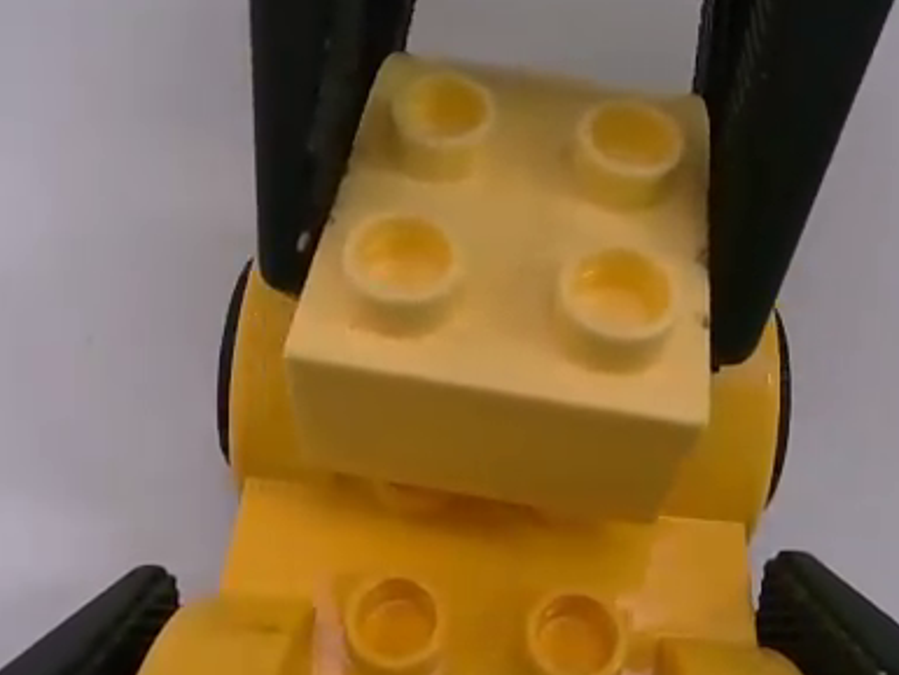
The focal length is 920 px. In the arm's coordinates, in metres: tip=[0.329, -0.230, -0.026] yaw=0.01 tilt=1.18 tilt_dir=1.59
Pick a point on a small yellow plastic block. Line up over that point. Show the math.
Small yellow plastic block: pixel (498, 339)
Spot straight below the gripper: (468, 610)
Gap right in the picture ~ 0.003 m
Gap up in the picture ~ 0.007 m
Picture right, in the arm's axes = (cos(yaw), sin(yaw)) = (cos(0.01), sin(0.01)) = (1.000, 0.010)
Picture up, in the arm's axes = (-sin(yaw), cos(yaw)) = (-0.010, 1.000)
Move = gap right * picture right + gap up * picture up = 0.003 * (1.000, 0.010) + 0.007 * (-0.010, 1.000) = (0.003, 0.007) m
New position = tip + move = (0.329, -0.230) + (0.003, 0.007) = (0.332, -0.223) m
Length of the move = sqrt(0.003**2 + 0.007**2) = 0.008 m
Already lined up (within 0.02 m)? 0.008 < 0.02, so yes
